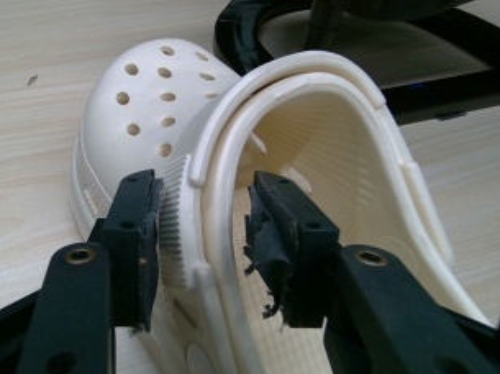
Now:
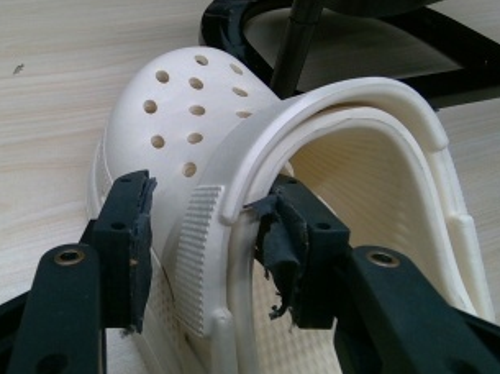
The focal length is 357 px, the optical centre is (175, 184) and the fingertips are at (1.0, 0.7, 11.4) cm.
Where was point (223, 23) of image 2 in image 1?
[237, 28]
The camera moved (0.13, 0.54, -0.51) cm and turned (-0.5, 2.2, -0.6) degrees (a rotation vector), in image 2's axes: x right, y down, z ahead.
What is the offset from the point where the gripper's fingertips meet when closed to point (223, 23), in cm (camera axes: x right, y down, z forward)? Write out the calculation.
Match in image 1: (237, 28)
Lens distortion: small
Without the rotation = (237, 28) rotated by (0.5, -2.2, 0.6) degrees = (225, 26)
Parallax in y = 26 − 23 = 3 px, too small to triangulate
Depth by eye ≈ 32.5 cm
Right of the camera = (x − centre x) × depth ÷ focal length = (223 − 175) × 32.5 ÷ 357 = 4.4 cm
Down from the camera = (y − centre y) × depth ÷ focal length = (23 − 184) × 32.5 ÷ 357 = -14.7 cm
From the fingertips = (right, down, depth) − fingertips = (4.4, -14.7, 32.5) − (1.0, 0.7, 11.4) = (3.4, -15.4, 21.1) cm
Is that point where the fingertips would close? no
